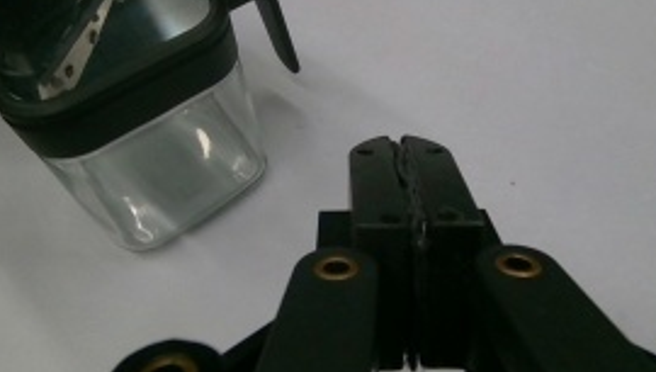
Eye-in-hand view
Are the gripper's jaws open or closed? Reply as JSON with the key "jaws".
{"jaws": "closed"}
When you look at this picture and think about how far things are from the camera, which would you say is nearer, pixel x=528, y=266 or pixel x=110, y=285? Answer in JSON.
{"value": "pixel x=528, y=266"}
Determine whether pixel x=411, y=27 is located at a distance greater than 53 centimetres from the camera. Answer in JSON.
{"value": false}
For this image, determine the depth of the point at pixel x=98, y=18. Report lengths in centimetres. Answer in JSON.
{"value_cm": 17}
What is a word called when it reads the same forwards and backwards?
A word that reads the same in both directions is called a palindrome.
I'd like to know the distance between the point at pixel x=98, y=18 and pixel x=110, y=285. Report lengths in centimetres. Answer in JSON.
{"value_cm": 10}
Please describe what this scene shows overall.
A black gripper reaches in from the bottom of the view over a plain, pale surface. At the upper left is a clear container with a dark upper part, and it is partly cut off by the edge of the photo.
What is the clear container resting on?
A plain, pale surface
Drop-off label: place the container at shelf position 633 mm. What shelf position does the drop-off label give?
633 mm
